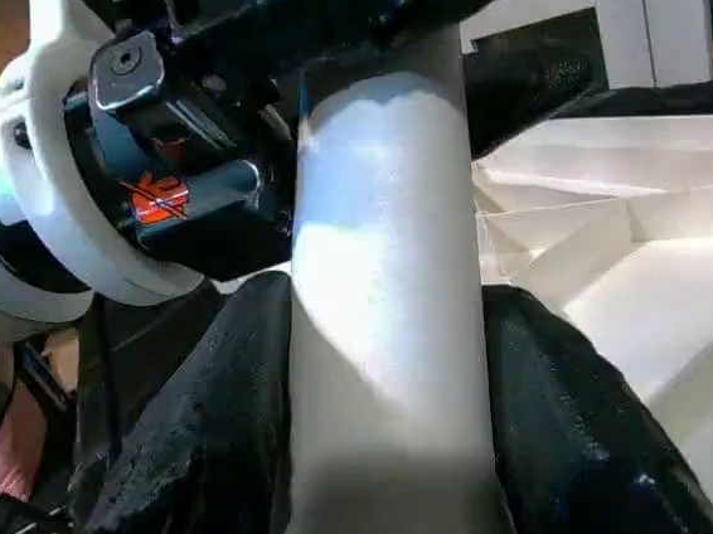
Q1. If you measured straight from pixel (x=406, y=166) to the leg located at (x=378, y=273) with a ruler, what would you get? No need to be exact. Tell me briefly.
A1. Best guess: 23 millimeters.

Q2. If you measured straight from pixel (x=352, y=471) to pixel (x=335, y=185) with a ruler, what would you get? No need to be exact. Tell me briefly.
A2. Best guess: 52 millimeters.

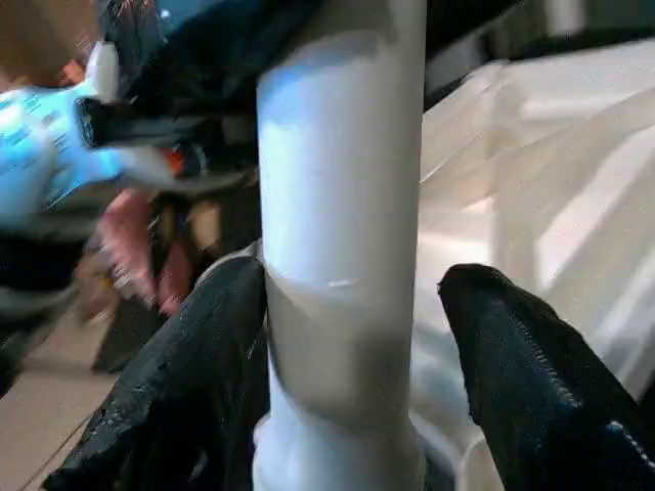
Q3. If you measured straight from pixel (x=531, y=279) to pixel (x=424, y=219) with a ruler, what would you get? No need to be exact. Tell me briefly.
A3. Best guess: 139 millimeters.

